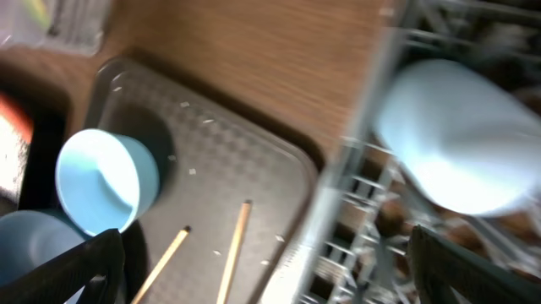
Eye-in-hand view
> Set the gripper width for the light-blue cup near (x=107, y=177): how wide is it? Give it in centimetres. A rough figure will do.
About 11cm.
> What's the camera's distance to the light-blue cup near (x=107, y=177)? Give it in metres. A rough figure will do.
About 0.35m.
